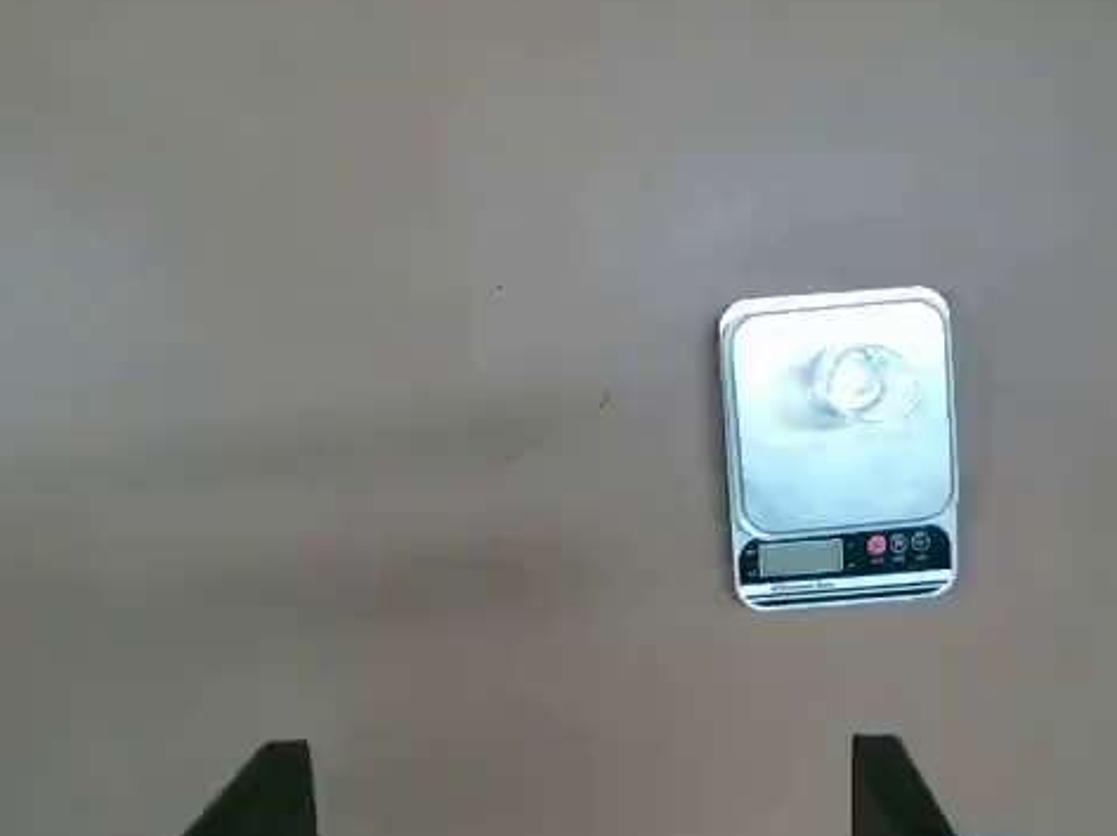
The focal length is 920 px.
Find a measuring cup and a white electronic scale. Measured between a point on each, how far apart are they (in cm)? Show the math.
Measuring cup: pixel (858, 381), depth ≈ 56.8 cm
White electronic scale: pixel (837, 454), depth ≈ 57.8 cm
Difference across the image ≈ 4.7 cm
Depth difference = 57.8 - 56.8 = 1.0 cm
Straight-line distance = √(difference across the image² + depth difference²) = √(4.7² + 1.0²) = 4.8 cm
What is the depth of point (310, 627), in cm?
61.5
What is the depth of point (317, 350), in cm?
59.5
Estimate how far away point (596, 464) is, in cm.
60.7
